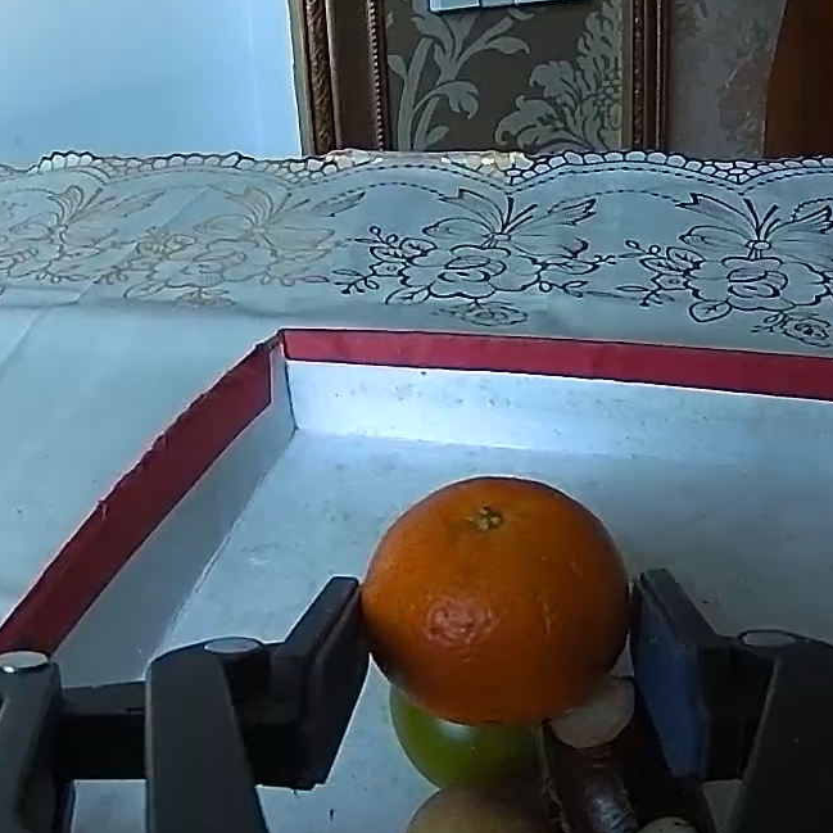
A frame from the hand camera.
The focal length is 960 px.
Operator: Quick one: is the orange under 2 centimeters wide? Return a boolean.
Robot: false
Operator: Between the red-rimmed tray near (769, 379) and the orange near (496, 601), how far is it? Tell me briefly.
Robot: Estimated: 15.6 centimeters.
Operator: Can you tell me which is farther away, the orange or the red-rimmed tray? Tell me briefly.
Robot: the red-rimmed tray
